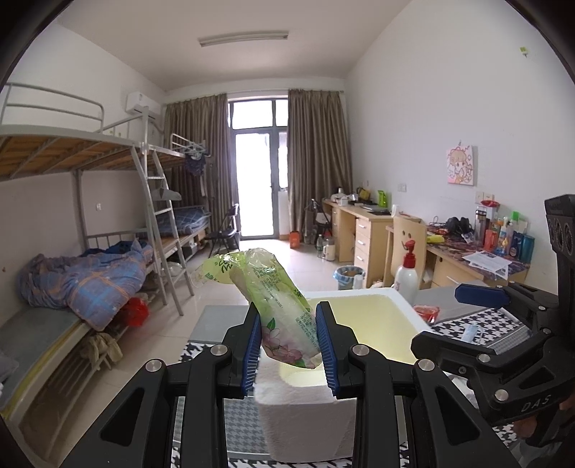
Which would the camera see as farther away: pixel (414, 161) or pixel (101, 297)? Format: JSON
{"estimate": "pixel (414, 161)"}
Looking at this photo, what's the depth of pixel (113, 157)? Measure in metres. Format: JSON
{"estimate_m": 1.45}
Identify the one closer to the camera: pixel (279, 236) or pixel (164, 402). Format: JSON
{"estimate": "pixel (164, 402)"}
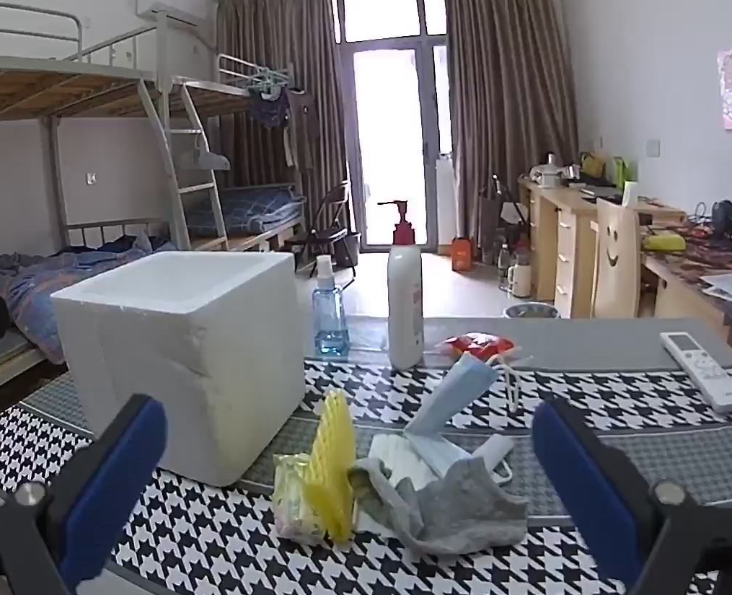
Which would the camera see as farther away: pixel (407, 32) or pixel (593, 64)? Format: JSON
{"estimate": "pixel (407, 32)"}
Looking at this photo, what's the depth of pixel (265, 386)? Measure in metres. Format: JSON
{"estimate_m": 0.39}
Identify the one closer to the camera: pixel (350, 526) or pixel (375, 272). Format: JSON
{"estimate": "pixel (350, 526)"}
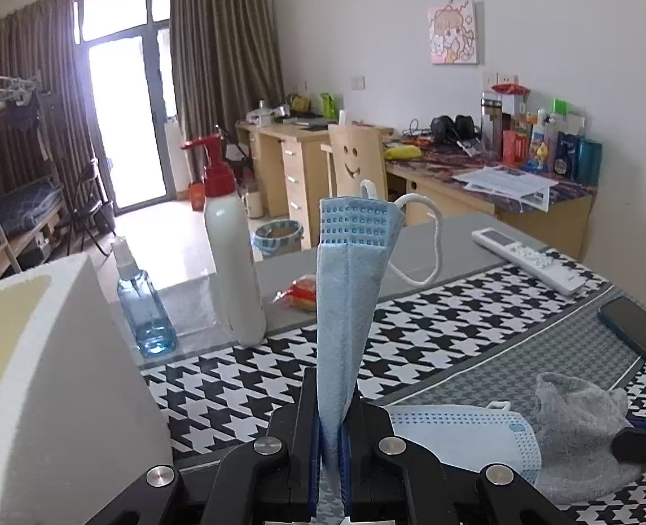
Which would the camera see as farther away: pixel (277, 20) or pixel (409, 54)? Format: JSON
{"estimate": "pixel (277, 20)"}
Looking at this photo, what's the depth of pixel (183, 115)? Measure in metres. Format: JSON
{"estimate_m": 3.14}
Identify the one closer to the camera: pixel (269, 332) or pixel (593, 83). Format: JSON
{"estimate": "pixel (269, 332)"}
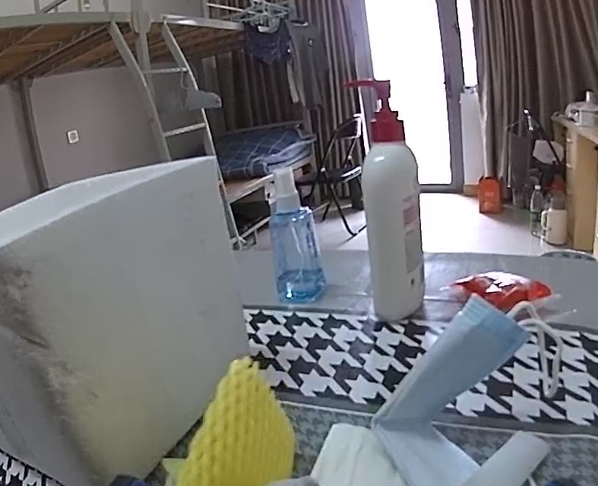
Which would the camera see as farther away: pixel (579, 357) or pixel (117, 339)? Format: JSON
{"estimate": "pixel (579, 357)"}
Looking at this photo, what's the depth of pixel (179, 262)? Measure in metres. Format: JSON
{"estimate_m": 0.28}
Identify the one closer to the camera: pixel (324, 34) or pixel (340, 328). Format: JSON
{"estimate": "pixel (340, 328)"}
